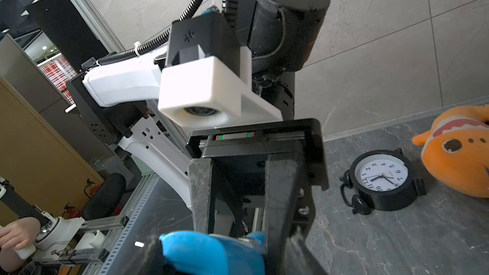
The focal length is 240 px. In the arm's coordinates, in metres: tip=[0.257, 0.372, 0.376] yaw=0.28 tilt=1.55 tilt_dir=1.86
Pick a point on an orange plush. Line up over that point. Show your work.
Orange plush: pixel (474, 156)
Where the gripper would land: (230, 249)
Offset right in the image ≈ 0.257 m
Offset up in the image ≈ 0.212 m
Image right, in the arm's axes = (cos(yaw), sin(yaw)) = (cos(0.28), sin(0.28)) = (0.961, 0.276)
Image up, in the arm's axes = (-sin(yaw), cos(yaw)) = (-0.276, 0.961)
Move = offset right × image right + offset up × image up = 0.257 × (0.961, 0.276) + 0.212 × (-0.276, 0.961) = (0.188, 0.275) m
Goal = tip + move = (0.257, 0.372) + (0.188, 0.275) = (0.445, 0.647) m
Length of the move = √(0.188² + 0.275²) = 0.333 m
Lined up before moving (within 0.02 m)? 0.333 ≥ 0.02, so no
